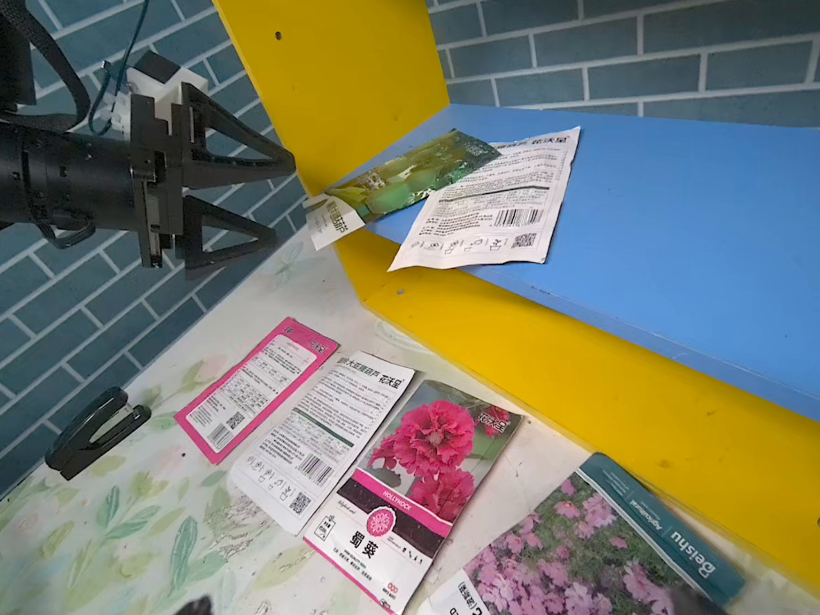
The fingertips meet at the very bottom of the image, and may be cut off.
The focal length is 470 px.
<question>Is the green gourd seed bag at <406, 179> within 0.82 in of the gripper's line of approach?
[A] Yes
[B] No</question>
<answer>[B]</answer>
